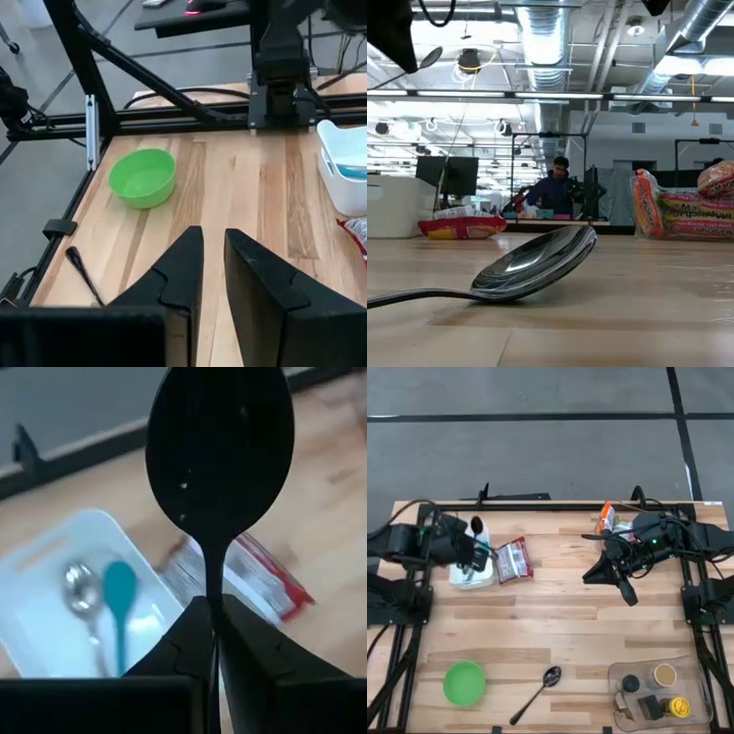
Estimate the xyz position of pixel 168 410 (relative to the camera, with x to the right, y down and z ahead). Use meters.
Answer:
(-0.004, -0.039, 0.091)

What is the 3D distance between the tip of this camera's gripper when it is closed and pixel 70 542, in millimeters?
245

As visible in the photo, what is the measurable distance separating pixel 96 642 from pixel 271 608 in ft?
0.580

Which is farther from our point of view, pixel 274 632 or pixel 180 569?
pixel 180 569

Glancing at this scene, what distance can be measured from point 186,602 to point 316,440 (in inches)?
11.78

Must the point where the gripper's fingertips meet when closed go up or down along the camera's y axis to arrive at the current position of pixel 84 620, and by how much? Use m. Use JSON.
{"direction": "down", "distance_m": 0.051}

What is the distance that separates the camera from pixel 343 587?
373 millimetres

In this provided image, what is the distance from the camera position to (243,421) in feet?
0.299

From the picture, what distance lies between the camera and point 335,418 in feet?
1.543

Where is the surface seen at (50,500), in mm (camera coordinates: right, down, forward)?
(-159, -60, 396)

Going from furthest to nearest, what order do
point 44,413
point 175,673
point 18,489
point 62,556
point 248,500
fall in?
point 44,413, point 18,489, point 62,556, point 248,500, point 175,673

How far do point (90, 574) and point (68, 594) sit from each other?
3.1 cm

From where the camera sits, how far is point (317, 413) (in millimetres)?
472

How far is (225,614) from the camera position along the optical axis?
3.54 inches

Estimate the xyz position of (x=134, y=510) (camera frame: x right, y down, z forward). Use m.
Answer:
(-0.058, -0.048, 0.397)

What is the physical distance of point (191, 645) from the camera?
70 millimetres

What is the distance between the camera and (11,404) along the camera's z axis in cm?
155.5

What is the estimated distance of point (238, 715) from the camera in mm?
77

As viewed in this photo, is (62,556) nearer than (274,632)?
No

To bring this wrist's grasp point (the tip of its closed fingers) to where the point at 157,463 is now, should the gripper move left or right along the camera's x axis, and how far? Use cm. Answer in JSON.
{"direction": "left", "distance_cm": 1.9}

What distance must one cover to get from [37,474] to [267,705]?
39.9 centimetres

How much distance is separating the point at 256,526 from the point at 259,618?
322mm

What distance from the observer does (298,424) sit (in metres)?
0.462

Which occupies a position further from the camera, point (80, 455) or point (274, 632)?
point (80, 455)

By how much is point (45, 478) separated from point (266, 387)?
0.366 meters

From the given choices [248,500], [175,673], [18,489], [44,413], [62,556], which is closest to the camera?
[175,673]

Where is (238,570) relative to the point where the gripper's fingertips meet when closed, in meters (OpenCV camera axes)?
(0.045, 0.000, 0.224)
